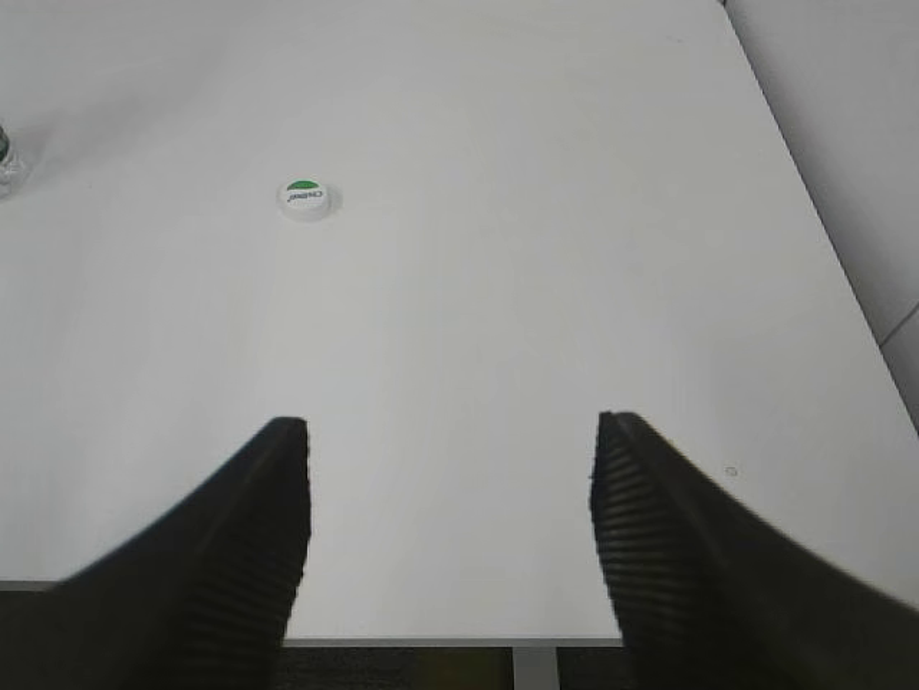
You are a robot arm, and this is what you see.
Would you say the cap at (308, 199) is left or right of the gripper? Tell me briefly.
Measured against the claw, the cap at (308, 199) lies left.
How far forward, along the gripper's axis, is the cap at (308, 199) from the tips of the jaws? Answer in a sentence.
The approach depth from the fingertips to the cap at (308, 199) is about 15.3 in.
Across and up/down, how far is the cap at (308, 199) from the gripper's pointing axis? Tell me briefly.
Move the gripper 3.8 in left and 2.2 in down.
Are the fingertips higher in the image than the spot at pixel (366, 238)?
No.
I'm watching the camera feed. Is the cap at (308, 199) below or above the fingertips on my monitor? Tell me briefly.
The cap at (308, 199) appears above the fingertips in the image.
